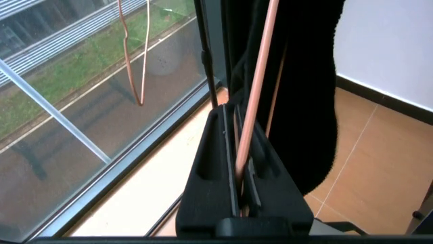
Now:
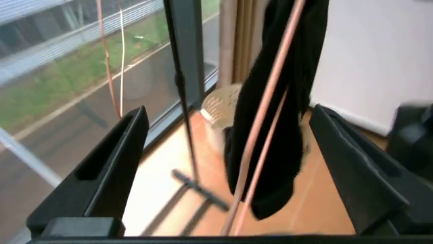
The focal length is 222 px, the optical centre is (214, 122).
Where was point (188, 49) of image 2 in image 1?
[218, 23]
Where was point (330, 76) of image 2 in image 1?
[375, 53]
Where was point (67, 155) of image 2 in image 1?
[103, 127]
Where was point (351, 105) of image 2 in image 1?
[397, 85]
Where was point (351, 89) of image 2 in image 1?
[399, 68]
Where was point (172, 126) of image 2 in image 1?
[201, 102]
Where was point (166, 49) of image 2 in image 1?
[194, 22]
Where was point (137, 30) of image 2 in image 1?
[165, 3]
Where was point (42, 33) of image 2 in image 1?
[76, 8]
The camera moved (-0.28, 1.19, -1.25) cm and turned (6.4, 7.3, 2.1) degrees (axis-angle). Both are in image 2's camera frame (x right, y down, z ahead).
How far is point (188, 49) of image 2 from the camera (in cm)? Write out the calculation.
Same point in image 1: (218, 23)
Lens distortion: small
Without the rotation = (218, 23) rotated by (-6.4, -7.3, -2.1) degrees = (187, 51)
Disparity in y = 51 - 49 = 2 px, too small to triangulate
Depth ~ 137.0 cm
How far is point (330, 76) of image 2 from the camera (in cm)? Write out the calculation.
Same point in image 1: (375, 53)
Lens distortion: small
Without the rotation = (375, 53) rotated by (-6.4, -7.3, -2.1) degrees = (330, 79)
Disparity in y = 79 - 76 = 3 px, too small to triangulate
Depth ~ 142.5 cm
